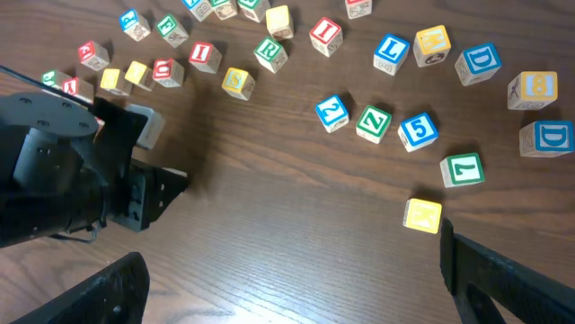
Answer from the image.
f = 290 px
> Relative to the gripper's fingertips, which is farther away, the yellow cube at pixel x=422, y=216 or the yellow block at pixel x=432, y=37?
the yellow block
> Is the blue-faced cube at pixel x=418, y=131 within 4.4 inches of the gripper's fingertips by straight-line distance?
no
